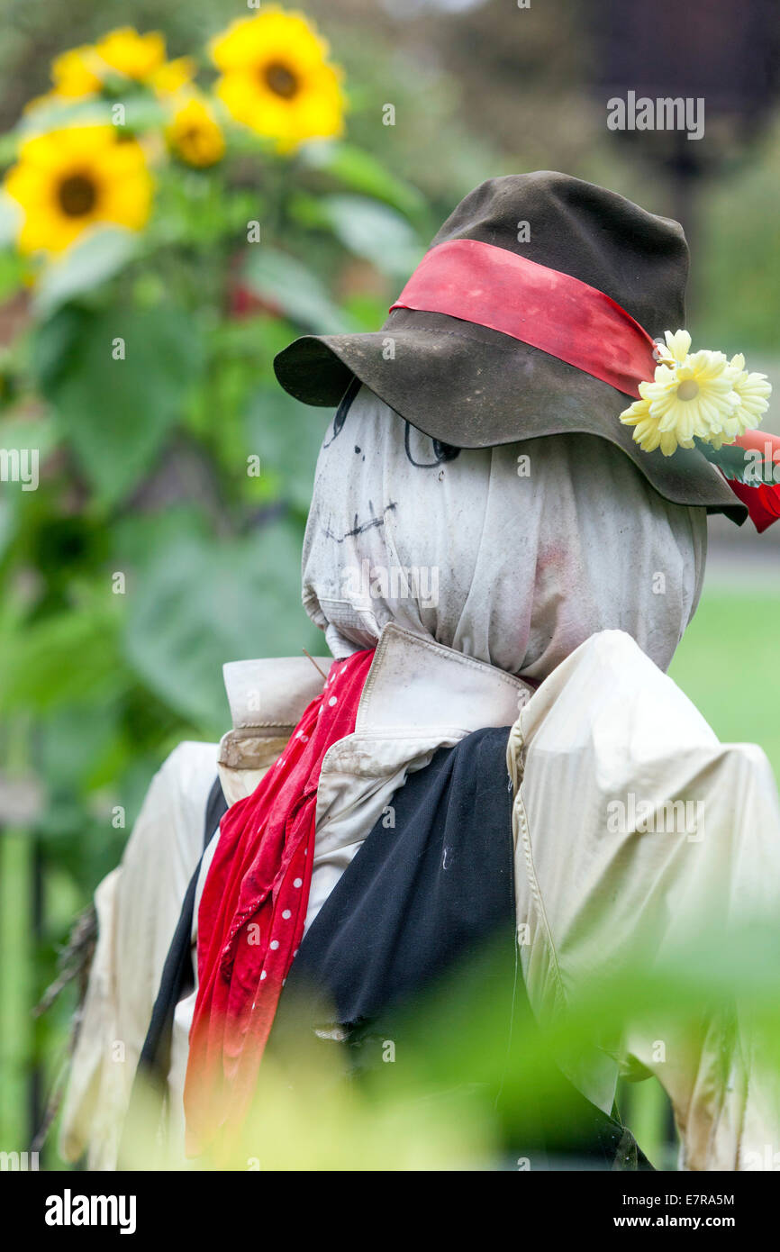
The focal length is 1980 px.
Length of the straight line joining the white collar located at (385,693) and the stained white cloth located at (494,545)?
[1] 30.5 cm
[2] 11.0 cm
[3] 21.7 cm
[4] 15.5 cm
2
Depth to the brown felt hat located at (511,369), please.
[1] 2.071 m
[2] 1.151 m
2
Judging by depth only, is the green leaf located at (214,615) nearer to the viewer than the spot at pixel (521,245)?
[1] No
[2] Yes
1
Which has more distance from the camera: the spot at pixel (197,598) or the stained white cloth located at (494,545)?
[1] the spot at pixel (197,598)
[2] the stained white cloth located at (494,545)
1
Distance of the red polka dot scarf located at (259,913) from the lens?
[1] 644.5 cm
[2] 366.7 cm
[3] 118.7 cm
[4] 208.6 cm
3
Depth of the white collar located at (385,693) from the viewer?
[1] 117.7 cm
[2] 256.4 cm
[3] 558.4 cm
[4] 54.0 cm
1
